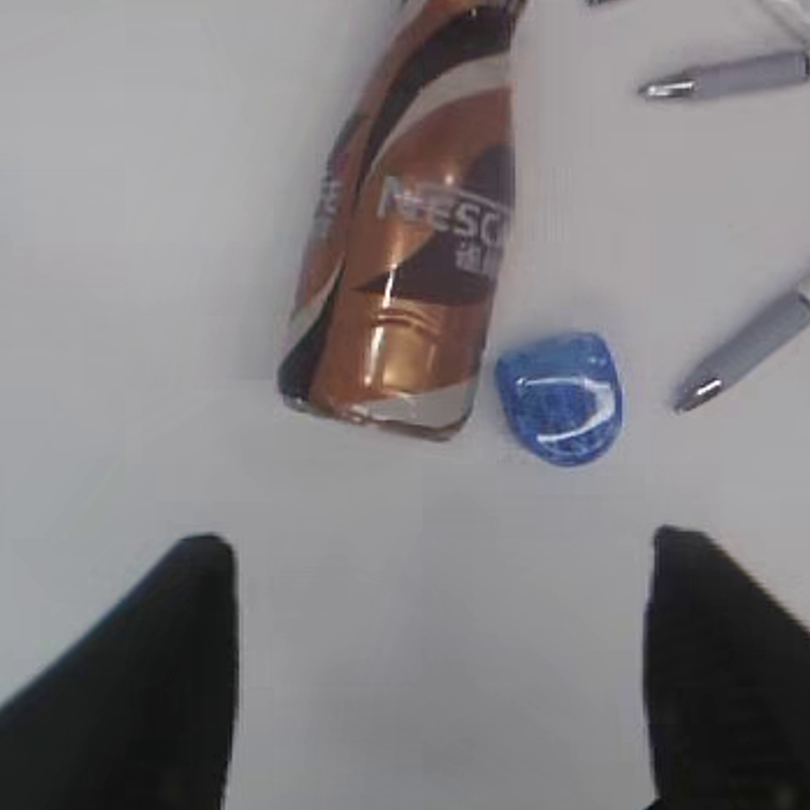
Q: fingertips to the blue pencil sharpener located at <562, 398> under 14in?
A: yes
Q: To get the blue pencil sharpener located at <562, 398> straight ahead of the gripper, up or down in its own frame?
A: down
